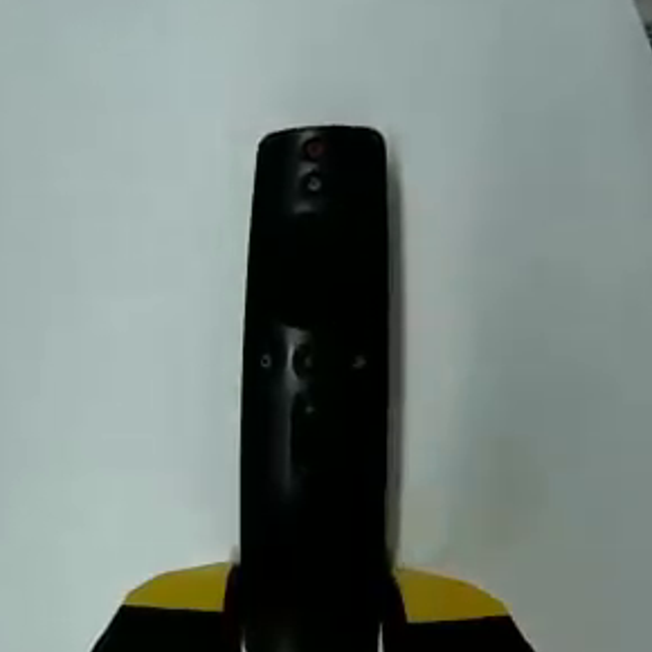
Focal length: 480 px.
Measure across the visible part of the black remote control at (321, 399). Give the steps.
Physical size ≈ 3.4 cm
Edge pixels: (243, 399), (387, 399)
Apparent size = 387 - 243 = 144 px
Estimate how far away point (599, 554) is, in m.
0.118
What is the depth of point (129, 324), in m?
0.134
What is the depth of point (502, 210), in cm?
13.4
